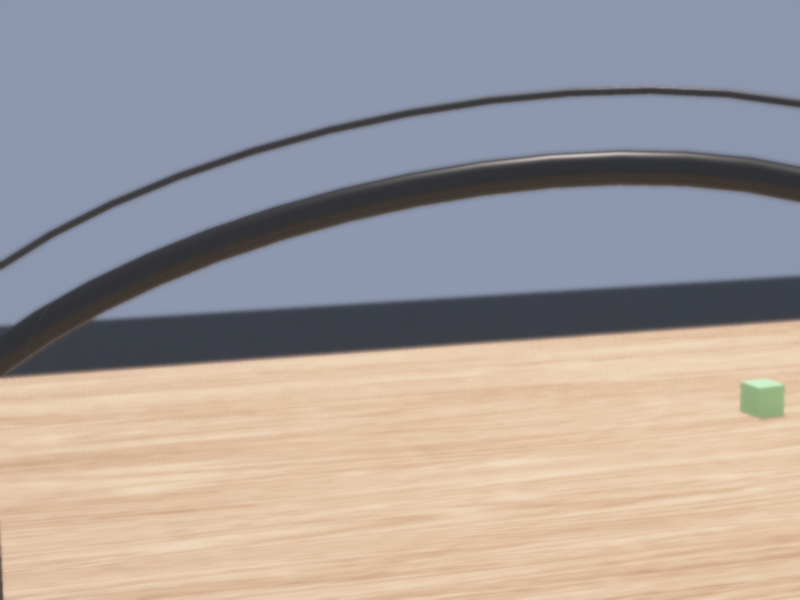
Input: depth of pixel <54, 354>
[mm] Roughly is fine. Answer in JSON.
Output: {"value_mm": 4666}
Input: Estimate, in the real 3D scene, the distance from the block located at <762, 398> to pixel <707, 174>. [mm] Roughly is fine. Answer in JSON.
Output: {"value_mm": 420}
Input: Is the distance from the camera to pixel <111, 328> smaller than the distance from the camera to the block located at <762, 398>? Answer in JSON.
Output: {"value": false}
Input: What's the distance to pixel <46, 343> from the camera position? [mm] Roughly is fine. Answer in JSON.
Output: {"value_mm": 643}
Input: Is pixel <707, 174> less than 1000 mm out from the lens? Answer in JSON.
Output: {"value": true}
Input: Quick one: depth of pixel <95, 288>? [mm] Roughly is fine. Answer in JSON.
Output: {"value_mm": 641}
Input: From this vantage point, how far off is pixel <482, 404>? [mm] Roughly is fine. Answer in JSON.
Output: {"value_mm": 1062}
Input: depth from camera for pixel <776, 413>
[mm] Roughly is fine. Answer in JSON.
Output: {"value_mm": 1033}
